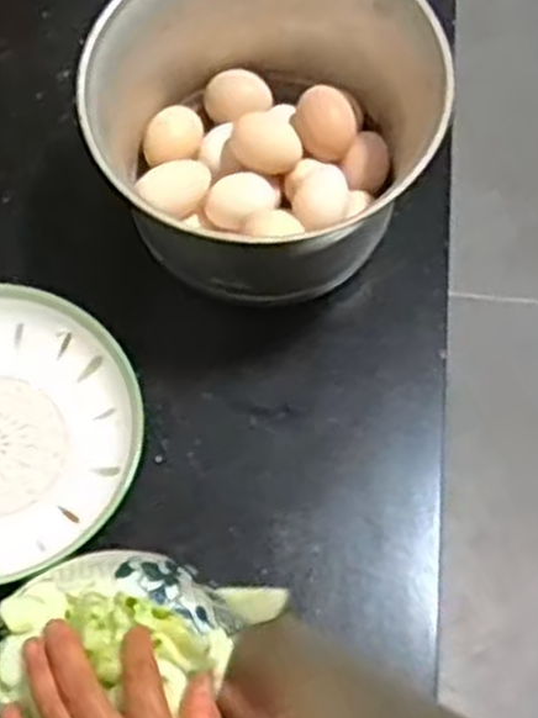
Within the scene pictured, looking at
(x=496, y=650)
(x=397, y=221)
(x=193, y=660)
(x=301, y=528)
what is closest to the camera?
(x=193, y=660)

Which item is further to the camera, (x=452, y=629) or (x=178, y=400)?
(x=452, y=629)

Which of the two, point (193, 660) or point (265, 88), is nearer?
point (193, 660)

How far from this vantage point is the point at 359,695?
17.15 inches

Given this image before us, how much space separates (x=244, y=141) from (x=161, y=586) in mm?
304

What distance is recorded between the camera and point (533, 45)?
68.14 inches

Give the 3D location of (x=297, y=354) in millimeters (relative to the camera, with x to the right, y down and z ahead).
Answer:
(19, -2, 639)

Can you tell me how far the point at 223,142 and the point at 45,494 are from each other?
0.880 ft

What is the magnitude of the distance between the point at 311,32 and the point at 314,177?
107mm

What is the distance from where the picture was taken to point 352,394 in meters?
0.631

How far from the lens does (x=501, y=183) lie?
179.7cm

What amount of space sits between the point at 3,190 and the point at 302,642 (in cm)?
41.5

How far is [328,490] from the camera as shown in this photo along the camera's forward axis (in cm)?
60.3

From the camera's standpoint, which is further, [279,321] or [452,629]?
[452,629]

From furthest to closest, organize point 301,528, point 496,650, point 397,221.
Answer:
point 496,650
point 397,221
point 301,528

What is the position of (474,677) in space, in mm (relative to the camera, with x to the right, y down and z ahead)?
(298, 463, 1331)

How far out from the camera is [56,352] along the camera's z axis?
2.032 ft

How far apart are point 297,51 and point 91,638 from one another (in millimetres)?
426

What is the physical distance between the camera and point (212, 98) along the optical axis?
0.699 meters

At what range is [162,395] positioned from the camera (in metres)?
0.623

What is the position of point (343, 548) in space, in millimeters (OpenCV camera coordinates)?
(47, 121, 587)

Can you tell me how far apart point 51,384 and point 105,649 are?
20.1 cm

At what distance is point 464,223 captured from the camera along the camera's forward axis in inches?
71.75
